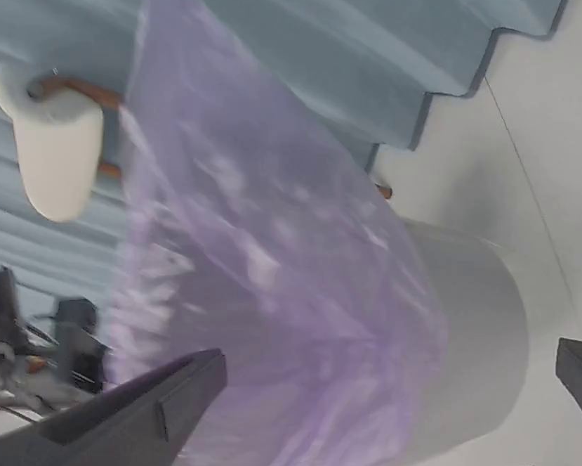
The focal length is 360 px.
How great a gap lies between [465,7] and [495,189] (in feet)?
1.084

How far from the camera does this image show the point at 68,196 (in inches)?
31.31

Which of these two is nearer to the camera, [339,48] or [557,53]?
[557,53]

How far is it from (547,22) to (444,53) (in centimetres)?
18.9

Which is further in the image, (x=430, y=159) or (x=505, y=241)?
(x=430, y=159)

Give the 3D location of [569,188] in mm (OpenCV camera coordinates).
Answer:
(385, -52, 407)

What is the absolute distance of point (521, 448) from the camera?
1.201 feet

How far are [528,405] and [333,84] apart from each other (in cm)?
60.4

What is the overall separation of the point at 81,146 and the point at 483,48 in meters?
0.808

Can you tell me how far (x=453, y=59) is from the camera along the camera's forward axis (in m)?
0.552

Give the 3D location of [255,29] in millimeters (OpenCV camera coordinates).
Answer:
(-73, -336, 565)

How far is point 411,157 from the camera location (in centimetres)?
75.0

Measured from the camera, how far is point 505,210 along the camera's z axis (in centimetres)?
50.6

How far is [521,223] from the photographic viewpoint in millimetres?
471

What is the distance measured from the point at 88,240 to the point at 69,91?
29.92 inches

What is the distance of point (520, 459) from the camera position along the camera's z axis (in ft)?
1.188

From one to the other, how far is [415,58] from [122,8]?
49.2 cm

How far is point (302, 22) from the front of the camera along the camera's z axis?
0.577m

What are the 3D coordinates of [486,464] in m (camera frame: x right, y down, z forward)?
(0.238, 0.323, 0.405)

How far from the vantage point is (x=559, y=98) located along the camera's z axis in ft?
1.438
